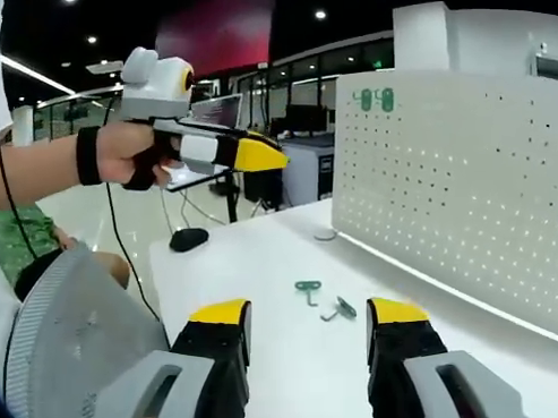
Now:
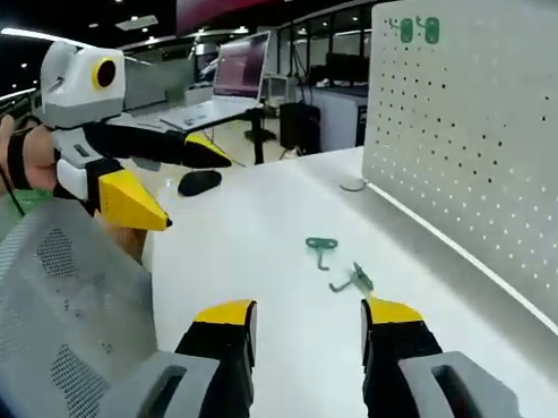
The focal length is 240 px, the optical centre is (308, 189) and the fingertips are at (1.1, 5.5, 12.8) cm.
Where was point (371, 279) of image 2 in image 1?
[354, 308]
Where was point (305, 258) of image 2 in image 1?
[295, 298]
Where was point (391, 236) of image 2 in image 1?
[365, 274]
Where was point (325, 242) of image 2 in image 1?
[311, 284]
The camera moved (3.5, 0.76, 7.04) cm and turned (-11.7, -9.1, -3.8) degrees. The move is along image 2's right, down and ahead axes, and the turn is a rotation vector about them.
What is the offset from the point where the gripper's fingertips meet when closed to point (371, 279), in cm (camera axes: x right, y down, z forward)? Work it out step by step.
Same point in image 1: (354, 308)
Lens distortion: too large to triangulate
Depth ≈ 27.8 cm
Right of the camera ≈ 7.9 cm
Down from the camera ≈ 11.3 cm
From the fingertips = (right, down, depth) − fingertips = (7.9, 11.3, 27.8) − (1.1, 5.5, 12.8) = (6.8, 5.8, 15.0) cm
If I closed now, would that point be between the fingertips? no
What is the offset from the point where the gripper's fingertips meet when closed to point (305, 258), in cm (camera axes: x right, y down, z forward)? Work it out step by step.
Same point in image 1: (295, 298)
Lens distortion: small
Corrected for the turn = (295, 298) rotated by (11.7, 9.1, 3.8) degrees = (328, 244)
Disparity in x = 328 − 305 = 23 px
Pixels from centre = 328 − 308 = 20 px
Depth = (focal length × move right − pixels from centre × move ahead) ÷ disparity = (240 × 3.5 − 20 × 7.04) ÷ 23 = (840 − 140.8) ÷ 23 = 699.2 ÷ 23 = 30.4 cm
Right of the camera ≈ -0.4 cm
Down from the camera ≈ 9.1 cm
From the fingertips = (right, down, depth) − fingertips = (-0.4, 9.1, 30.4) − (1.1, 5.5, 12.8) = (-1.5, 3.6, 17.6) cm
If I closed now, would that point be between the fingertips? no
